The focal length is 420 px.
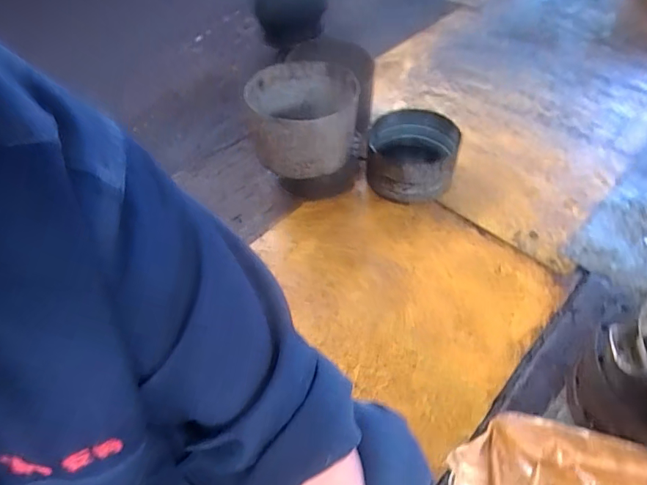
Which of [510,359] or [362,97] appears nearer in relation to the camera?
[510,359]

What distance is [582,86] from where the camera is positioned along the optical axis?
1.365 m

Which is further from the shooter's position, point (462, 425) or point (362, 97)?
point (362, 97)

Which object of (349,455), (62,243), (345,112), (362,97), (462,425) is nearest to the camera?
(62,243)

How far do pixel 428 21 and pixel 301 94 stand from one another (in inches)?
36.09

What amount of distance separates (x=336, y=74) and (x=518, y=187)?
0.588 m

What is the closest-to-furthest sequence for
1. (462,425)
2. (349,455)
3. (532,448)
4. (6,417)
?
1. (6,417)
2. (349,455)
3. (532,448)
4. (462,425)

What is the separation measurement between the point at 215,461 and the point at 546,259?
37.50 inches

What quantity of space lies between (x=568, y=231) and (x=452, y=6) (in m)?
1.198

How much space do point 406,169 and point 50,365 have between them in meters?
0.980

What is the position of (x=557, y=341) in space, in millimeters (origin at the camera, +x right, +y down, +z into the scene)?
(483, 203, 870)

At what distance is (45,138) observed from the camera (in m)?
0.157

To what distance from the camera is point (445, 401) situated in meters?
0.845

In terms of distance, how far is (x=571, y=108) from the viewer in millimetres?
1324

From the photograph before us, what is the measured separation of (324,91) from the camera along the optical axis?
119.9 centimetres

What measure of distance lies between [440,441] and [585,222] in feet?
2.194

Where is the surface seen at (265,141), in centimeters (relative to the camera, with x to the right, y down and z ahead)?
(-14.6, -25.5, 106.1)

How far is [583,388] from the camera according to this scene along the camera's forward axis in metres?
0.781

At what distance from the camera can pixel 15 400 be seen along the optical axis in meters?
0.195

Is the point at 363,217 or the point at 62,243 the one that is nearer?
the point at 62,243

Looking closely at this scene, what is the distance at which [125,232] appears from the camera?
0.188 metres

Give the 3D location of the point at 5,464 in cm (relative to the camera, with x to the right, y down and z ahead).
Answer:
(-16.9, 11.8, 22.5)

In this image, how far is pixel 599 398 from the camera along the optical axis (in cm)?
74.9
